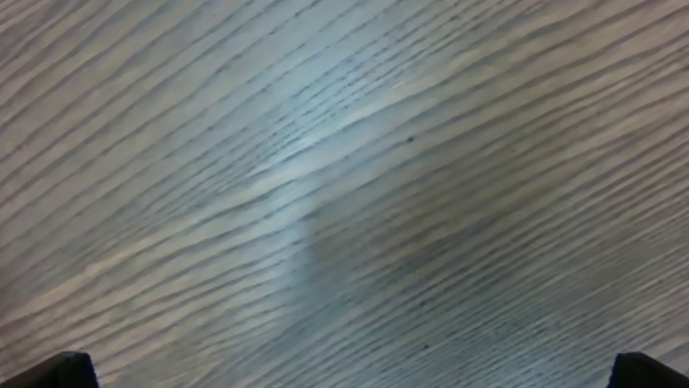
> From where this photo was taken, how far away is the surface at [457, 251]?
25.2 cm
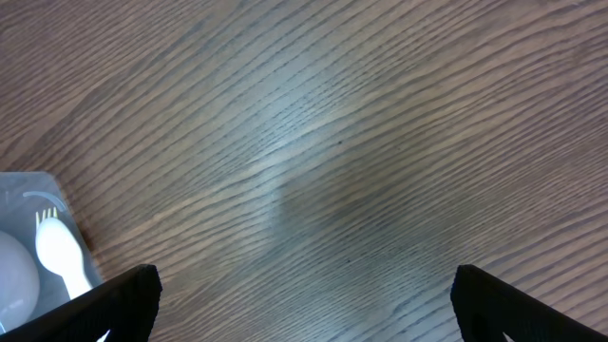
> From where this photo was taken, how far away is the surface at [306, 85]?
24.8 cm
